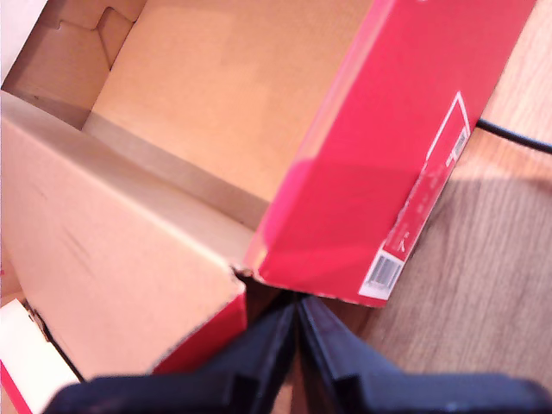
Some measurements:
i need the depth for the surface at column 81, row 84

Approx. 14.2 inches.

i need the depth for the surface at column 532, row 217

Approx. 6.7 inches.

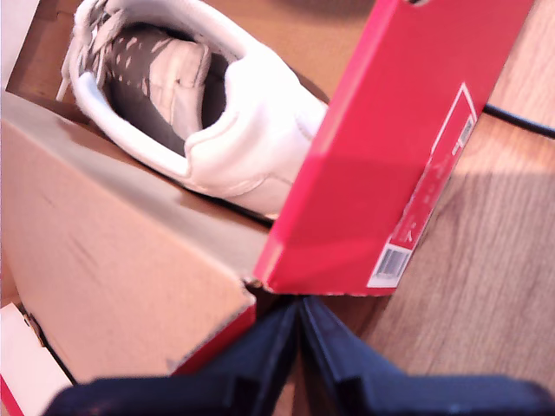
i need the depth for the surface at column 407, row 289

Approx. 7.4 inches.

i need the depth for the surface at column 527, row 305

Approx. 6.4 inches.

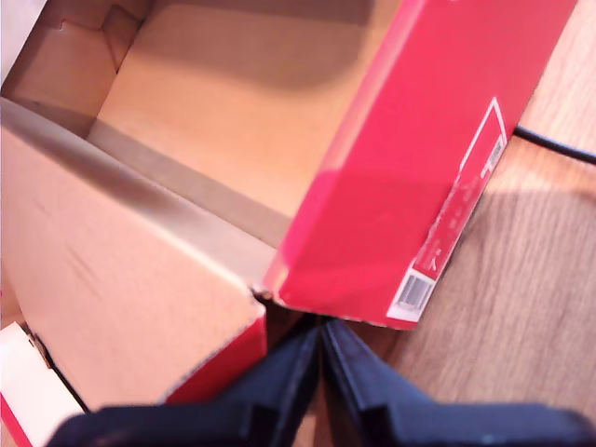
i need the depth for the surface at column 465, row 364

Approx. 7.1 inches.

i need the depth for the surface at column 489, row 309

Approx. 7.0 inches.

